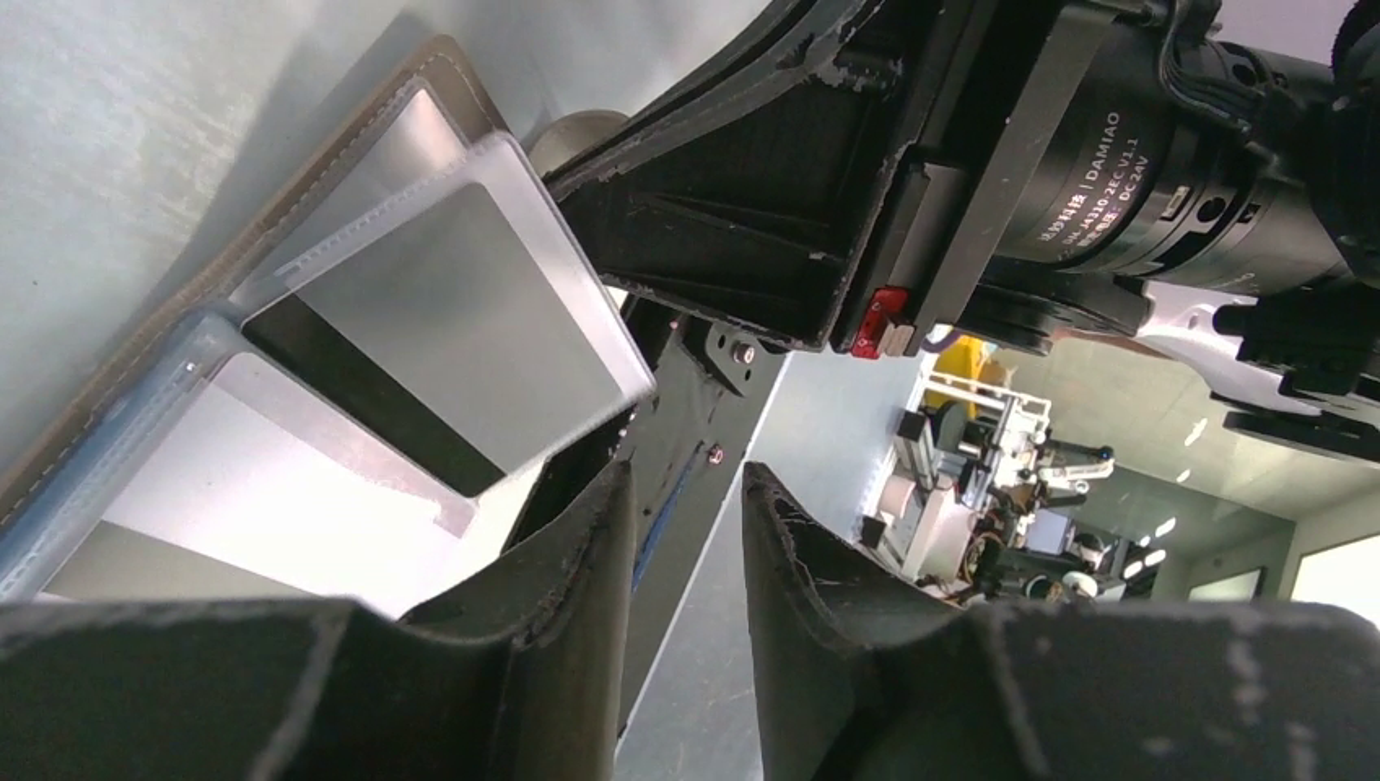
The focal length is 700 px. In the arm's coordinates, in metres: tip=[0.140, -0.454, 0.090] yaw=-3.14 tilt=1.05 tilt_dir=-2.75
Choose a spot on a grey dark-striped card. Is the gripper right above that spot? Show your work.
Grey dark-striped card: at (472, 326)
Spot straight below the gripper: (477, 397)
Error right in the image: about 0.000 m
Error up in the image: about 0.020 m
Image right, in the arm's axes = (cos(yaw), sin(yaw)) = (cos(-3.14), sin(-3.14)) = (-1.000, -0.002)
Image up, in the arm's axes = (-sin(yaw), cos(yaw)) = (0.002, -1.000)
Move = error right * image right + error up * image up = 0.000 * (-1.000, -0.002) + 0.020 * (0.002, -1.000) = (0.000, -0.020) m
New position = tip + move = (0.140, -0.454) + (0.000, -0.020) = (0.140, -0.474) m
Distance to move = sqrt(0.000^2 + (-0.020)^2) = 0.02000 m
Lined up (within 0.02 m)? 0.02000 >= 0.02, so no
